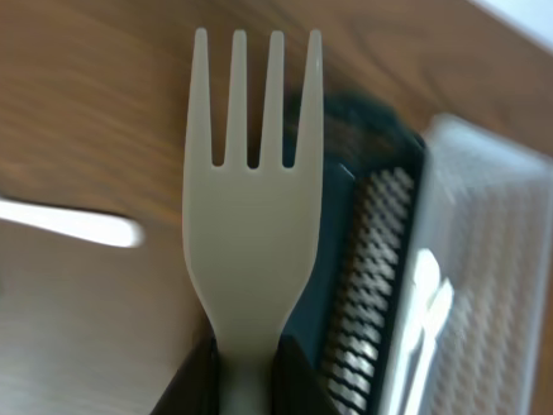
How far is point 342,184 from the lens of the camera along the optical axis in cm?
38.1

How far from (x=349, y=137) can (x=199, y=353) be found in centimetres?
27.8

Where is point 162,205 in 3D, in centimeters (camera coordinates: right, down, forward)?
(-9.2, -0.1, 32.3)

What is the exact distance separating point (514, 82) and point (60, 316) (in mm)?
515

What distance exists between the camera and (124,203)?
1.021 ft

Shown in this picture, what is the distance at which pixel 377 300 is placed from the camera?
1.036 feet

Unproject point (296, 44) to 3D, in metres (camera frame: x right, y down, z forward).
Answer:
(0.017, -0.148, 0.380)

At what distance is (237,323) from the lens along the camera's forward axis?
89mm

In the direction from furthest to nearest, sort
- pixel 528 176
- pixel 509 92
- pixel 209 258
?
pixel 509 92
pixel 528 176
pixel 209 258

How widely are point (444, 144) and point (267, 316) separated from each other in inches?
11.30

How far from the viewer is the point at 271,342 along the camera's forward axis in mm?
89

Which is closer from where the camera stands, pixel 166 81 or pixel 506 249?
pixel 166 81

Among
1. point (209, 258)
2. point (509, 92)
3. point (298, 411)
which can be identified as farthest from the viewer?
point (509, 92)

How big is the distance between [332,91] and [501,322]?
0.285m

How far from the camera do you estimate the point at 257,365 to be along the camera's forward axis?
0.089 m

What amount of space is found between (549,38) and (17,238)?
59.7cm

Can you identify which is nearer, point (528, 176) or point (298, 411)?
point (298, 411)

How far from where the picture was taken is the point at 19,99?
28.7 cm

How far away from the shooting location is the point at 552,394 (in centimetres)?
47.5

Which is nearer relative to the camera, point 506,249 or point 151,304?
point 151,304

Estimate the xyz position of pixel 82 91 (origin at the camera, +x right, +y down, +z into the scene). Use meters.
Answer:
(-0.150, -0.090, 0.305)

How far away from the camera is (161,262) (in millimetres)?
319

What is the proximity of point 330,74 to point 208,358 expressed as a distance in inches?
13.98
